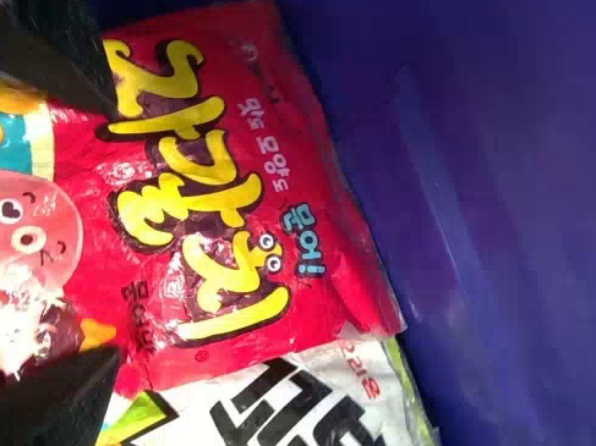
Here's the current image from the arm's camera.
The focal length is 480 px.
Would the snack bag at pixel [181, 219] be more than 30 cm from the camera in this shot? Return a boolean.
False
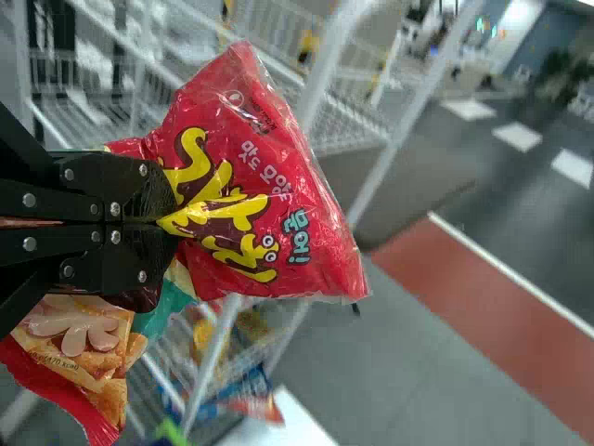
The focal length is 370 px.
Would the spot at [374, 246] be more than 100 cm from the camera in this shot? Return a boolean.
False
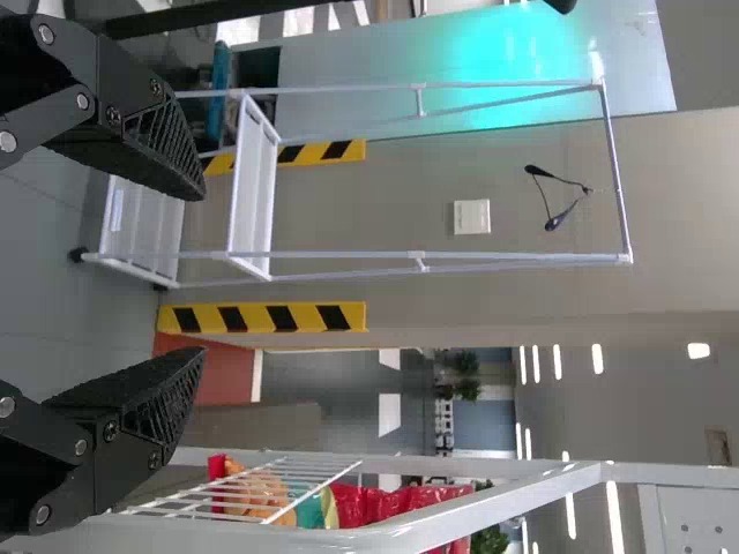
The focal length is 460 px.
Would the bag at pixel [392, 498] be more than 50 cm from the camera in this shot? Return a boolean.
False
